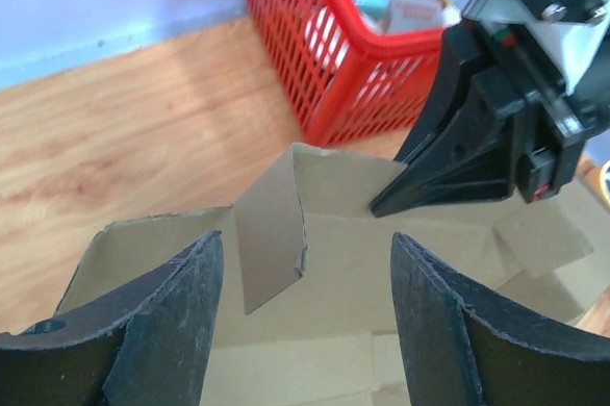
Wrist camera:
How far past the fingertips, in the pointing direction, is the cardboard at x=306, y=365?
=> 5.7 centimeters ahead.
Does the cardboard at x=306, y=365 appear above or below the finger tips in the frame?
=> In the frame, the cardboard at x=306, y=365 is below the finger tips.
